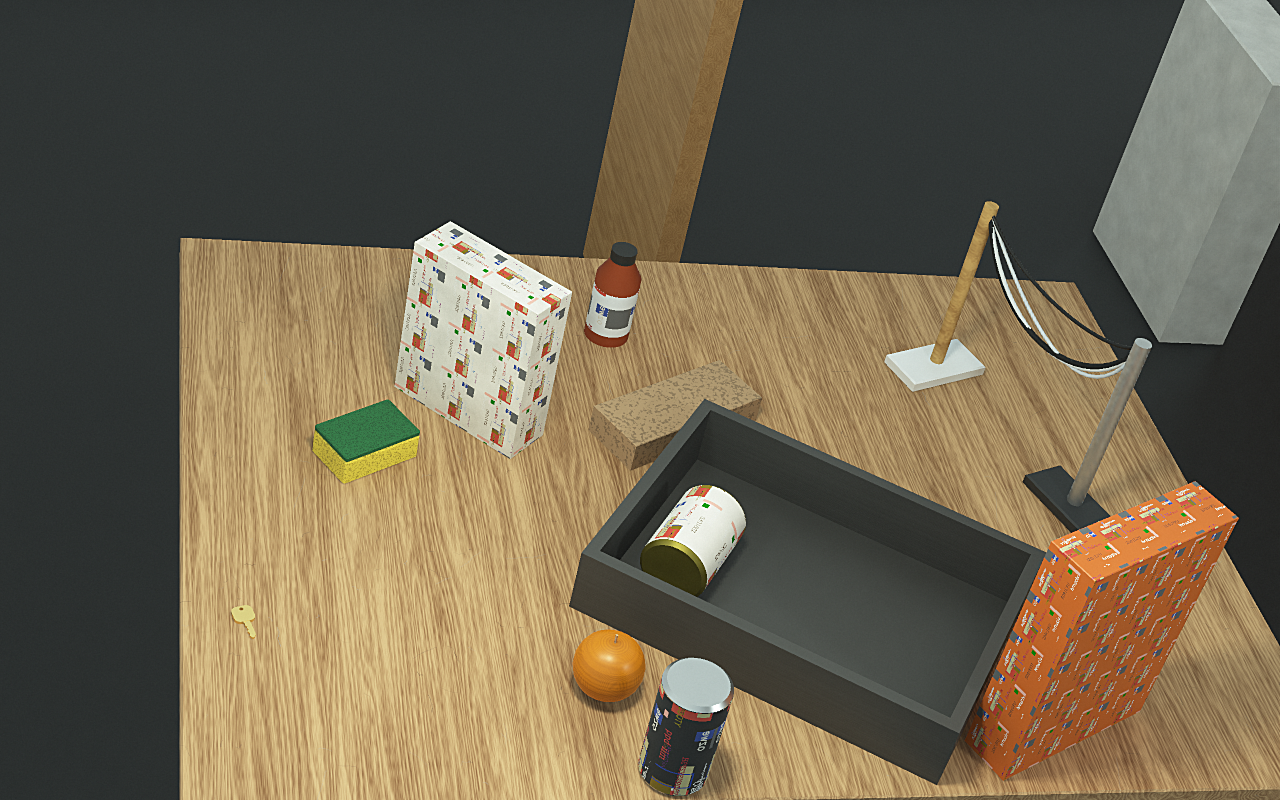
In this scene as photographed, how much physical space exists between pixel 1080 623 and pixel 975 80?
3.341m

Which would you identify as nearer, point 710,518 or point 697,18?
point 710,518

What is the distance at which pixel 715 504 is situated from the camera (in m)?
2.017

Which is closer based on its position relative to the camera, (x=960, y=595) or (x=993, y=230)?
(x=960, y=595)

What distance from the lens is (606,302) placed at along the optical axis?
7.473ft

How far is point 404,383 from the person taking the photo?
85.59 inches

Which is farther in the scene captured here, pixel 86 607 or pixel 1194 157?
pixel 1194 157

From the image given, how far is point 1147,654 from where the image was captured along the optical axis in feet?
6.301

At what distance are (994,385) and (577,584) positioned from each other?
698 millimetres

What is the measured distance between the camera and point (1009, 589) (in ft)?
6.850

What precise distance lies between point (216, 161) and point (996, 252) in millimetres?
2202

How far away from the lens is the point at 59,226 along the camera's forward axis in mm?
3763

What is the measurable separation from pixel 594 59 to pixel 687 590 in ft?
9.348

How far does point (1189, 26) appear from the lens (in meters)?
4.078

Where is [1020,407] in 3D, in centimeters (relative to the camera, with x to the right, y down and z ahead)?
(45.9, 0.9, 237.8)

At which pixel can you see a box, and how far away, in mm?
[666, 411], 2185 mm

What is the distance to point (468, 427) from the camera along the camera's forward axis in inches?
84.44

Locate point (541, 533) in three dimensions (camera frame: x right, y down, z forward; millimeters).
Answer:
(-102, 139, 2048)
